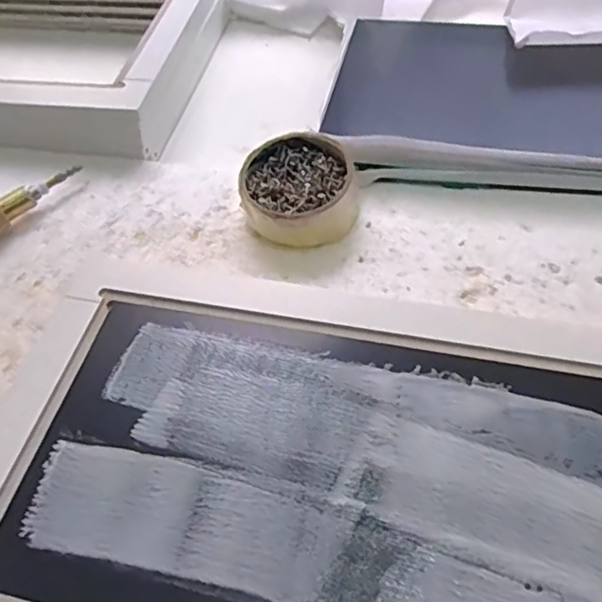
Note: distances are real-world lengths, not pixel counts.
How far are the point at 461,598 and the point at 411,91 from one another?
0.786m

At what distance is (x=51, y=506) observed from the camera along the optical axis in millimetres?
350

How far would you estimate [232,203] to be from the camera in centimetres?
50.4

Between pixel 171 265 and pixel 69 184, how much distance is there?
12.7cm

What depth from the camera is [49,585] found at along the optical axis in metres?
0.326

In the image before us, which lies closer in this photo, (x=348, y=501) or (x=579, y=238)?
(x=348, y=501)

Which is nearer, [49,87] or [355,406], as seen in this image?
[355,406]

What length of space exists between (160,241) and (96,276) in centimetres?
5.7

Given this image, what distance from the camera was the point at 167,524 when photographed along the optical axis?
335 millimetres

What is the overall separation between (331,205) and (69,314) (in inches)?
7.77

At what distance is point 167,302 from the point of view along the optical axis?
1.421 ft

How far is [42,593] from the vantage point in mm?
325

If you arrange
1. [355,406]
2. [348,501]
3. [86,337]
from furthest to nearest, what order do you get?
1. [86,337]
2. [355,406]
3. [348,501]

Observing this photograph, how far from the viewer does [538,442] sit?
1.136ft

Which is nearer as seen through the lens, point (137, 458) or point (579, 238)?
point (137, 458)

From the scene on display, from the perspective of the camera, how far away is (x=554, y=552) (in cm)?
31.3

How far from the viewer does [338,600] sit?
1.003 feet

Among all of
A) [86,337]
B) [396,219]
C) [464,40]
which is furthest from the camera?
[464,40]

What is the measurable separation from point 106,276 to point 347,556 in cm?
25.6

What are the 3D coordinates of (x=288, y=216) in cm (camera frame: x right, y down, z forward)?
(-0.9, -5.9, 43.8)

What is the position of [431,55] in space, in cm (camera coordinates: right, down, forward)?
(19.1, -35.8, 91.5)

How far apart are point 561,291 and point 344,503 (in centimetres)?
21.1

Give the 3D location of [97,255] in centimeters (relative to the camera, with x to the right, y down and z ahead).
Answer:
(-15.2, -3.4, 46.8)
